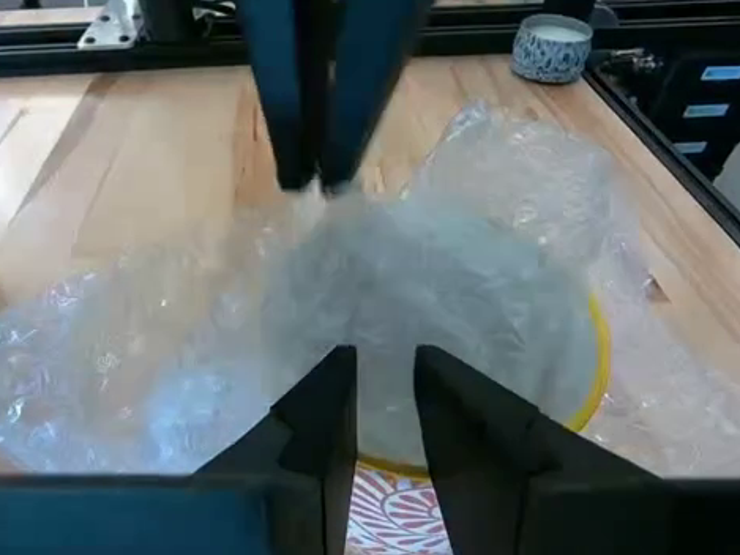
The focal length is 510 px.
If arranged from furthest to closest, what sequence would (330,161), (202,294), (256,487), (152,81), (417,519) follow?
(152,81), (202,294), (417,519), (330,161), (256,487)

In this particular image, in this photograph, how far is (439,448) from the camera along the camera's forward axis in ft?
0.286

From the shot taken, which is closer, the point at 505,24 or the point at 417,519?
the point at 417,519

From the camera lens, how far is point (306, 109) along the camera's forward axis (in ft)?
0.301

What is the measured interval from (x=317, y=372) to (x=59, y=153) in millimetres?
352

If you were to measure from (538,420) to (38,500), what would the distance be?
0.061m

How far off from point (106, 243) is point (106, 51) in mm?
260

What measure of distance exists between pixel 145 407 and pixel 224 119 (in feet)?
0.798

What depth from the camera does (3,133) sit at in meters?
0.367

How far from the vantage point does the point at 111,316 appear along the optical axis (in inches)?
10.39

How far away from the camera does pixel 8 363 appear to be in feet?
0.777

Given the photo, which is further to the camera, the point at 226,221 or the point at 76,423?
the point at 226,221

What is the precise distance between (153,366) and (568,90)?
39.7cm

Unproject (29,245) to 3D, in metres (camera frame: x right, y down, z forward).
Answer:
(-0.199, -0.019, 0.285)

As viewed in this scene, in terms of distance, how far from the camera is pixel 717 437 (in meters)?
0.221

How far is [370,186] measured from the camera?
0.342 meters

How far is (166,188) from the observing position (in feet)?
1.070

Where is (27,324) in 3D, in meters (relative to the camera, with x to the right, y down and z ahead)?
(-0.177, 0.024, 0.252)

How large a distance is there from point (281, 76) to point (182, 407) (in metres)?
0.185

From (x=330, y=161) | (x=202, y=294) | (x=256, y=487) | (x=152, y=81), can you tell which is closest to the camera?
(x=256, y=487)

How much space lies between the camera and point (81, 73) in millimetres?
446

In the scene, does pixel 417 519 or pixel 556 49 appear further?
pixel 556 49

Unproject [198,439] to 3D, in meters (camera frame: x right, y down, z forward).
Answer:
(-0.074, 0.070, 0.215)
